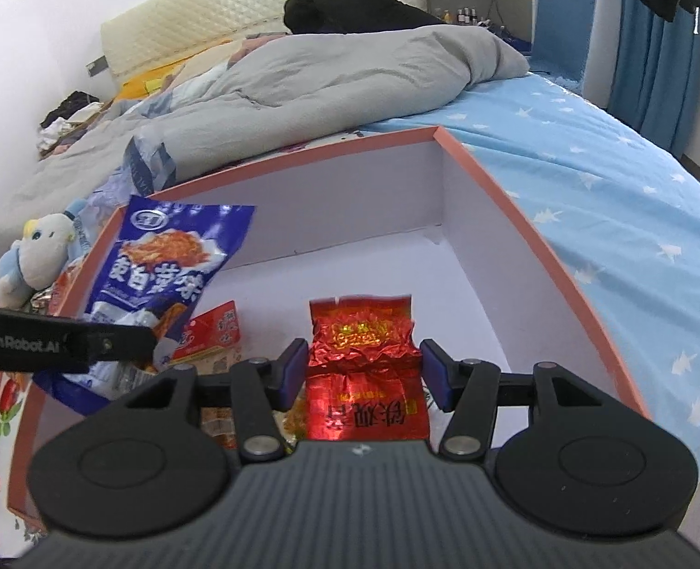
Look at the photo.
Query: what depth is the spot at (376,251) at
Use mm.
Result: I'd estimate 350 millimetres.
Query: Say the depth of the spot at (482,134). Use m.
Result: Roughly 0.481 metres.
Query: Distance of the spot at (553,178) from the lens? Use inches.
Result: It's about 14.7 inches away.
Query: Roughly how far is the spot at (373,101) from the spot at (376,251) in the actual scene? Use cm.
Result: I'd say 32.6 centimetres.
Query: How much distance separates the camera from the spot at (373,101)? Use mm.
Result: Depth: 522 millimetres.
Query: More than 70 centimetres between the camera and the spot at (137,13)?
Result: Yes.
